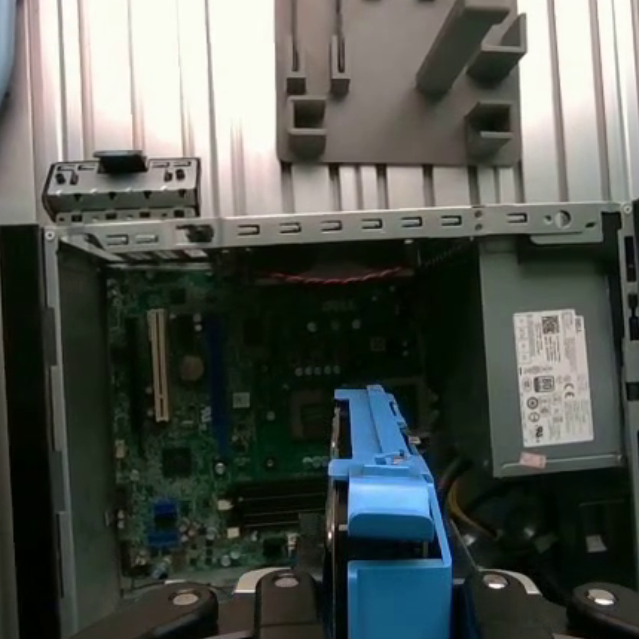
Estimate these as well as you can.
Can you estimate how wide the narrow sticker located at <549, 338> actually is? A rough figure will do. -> 4 centimeters
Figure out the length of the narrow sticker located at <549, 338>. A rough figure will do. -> 8 centimeters
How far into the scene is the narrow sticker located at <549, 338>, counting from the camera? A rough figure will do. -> 34 centimeters
